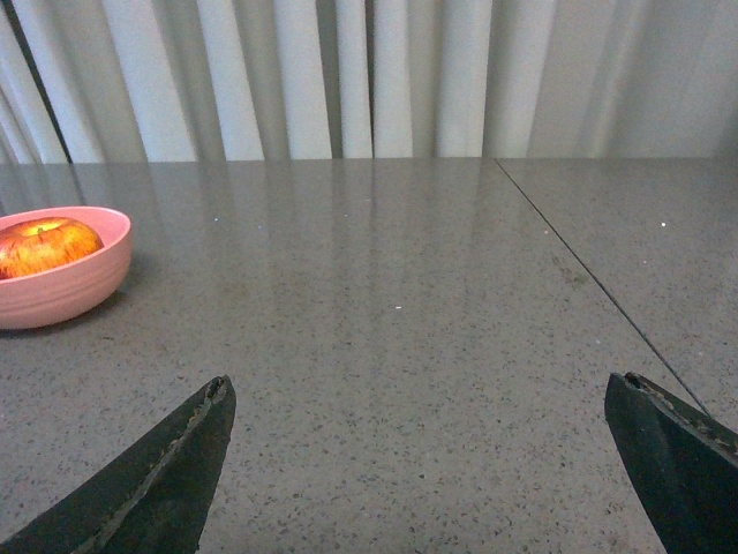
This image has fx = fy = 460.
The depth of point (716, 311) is 341mm.
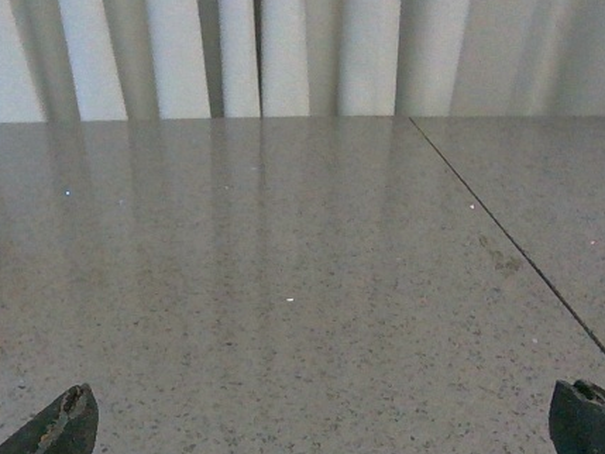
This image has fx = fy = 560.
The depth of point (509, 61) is 748mm.
